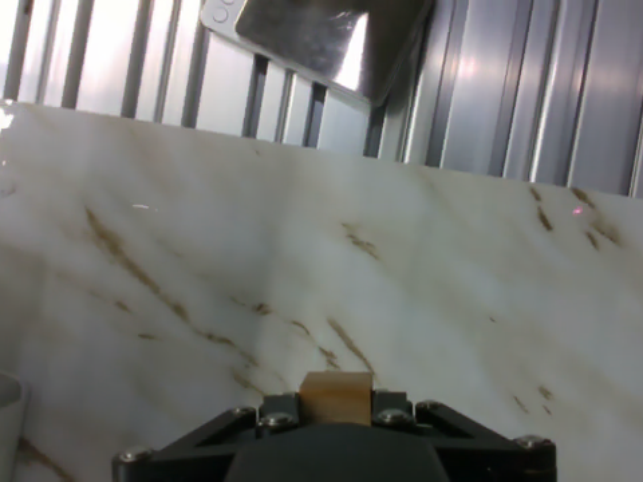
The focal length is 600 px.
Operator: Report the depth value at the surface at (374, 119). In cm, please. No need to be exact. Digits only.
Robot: 39
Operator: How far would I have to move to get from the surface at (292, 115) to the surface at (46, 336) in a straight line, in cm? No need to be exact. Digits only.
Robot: 22
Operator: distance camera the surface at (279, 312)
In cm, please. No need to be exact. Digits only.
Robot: 39
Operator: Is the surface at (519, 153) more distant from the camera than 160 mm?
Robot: Yes.
